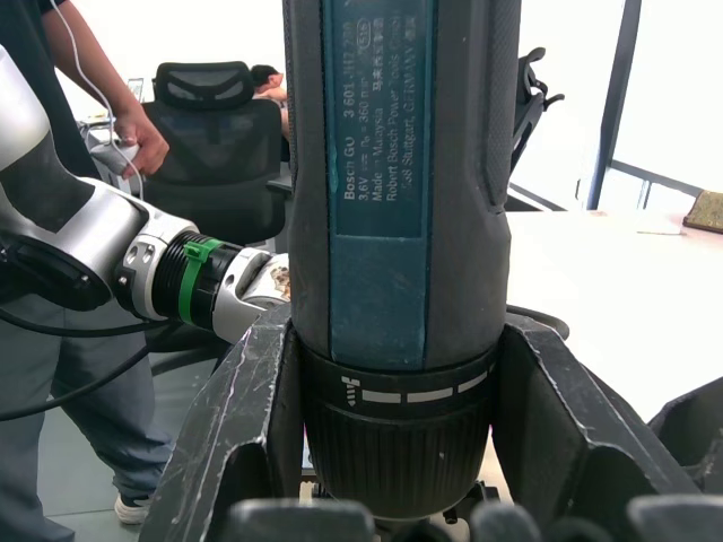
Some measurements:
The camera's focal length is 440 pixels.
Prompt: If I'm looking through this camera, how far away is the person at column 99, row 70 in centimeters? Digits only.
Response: 66.8

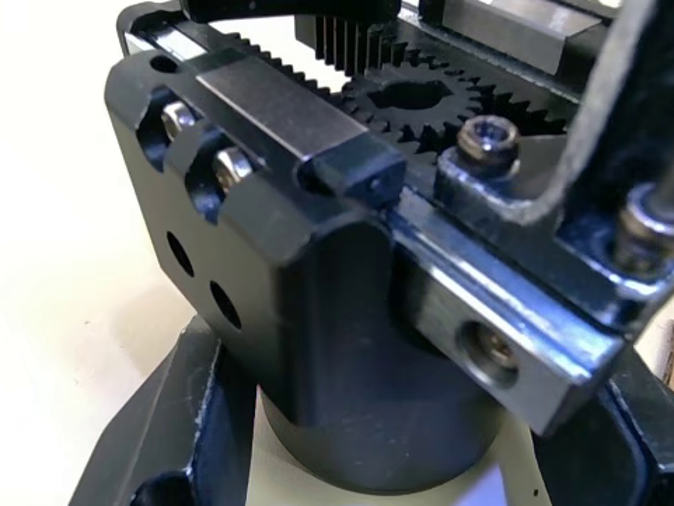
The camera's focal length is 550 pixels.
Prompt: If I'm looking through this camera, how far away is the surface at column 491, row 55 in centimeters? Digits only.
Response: 7.3

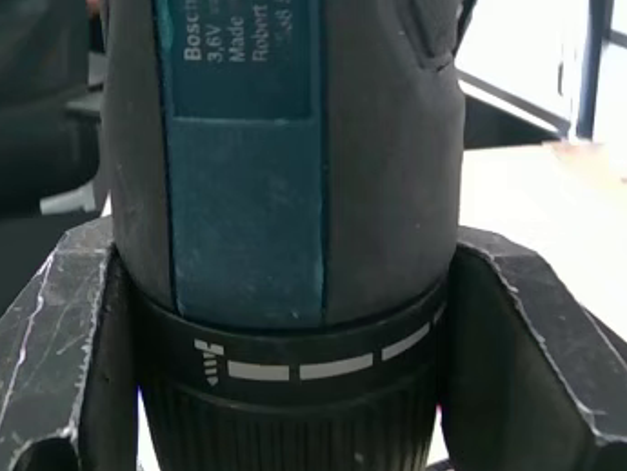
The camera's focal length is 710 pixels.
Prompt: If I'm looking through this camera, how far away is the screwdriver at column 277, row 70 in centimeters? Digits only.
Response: 6.0

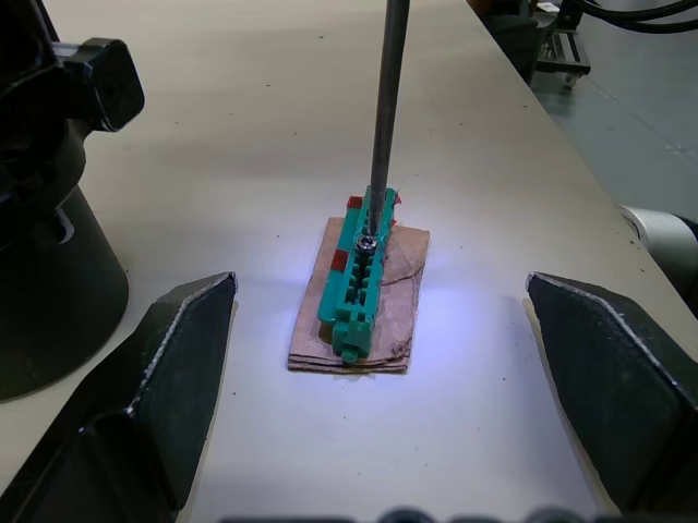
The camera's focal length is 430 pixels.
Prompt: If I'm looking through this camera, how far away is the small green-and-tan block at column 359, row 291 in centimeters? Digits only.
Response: 9.6

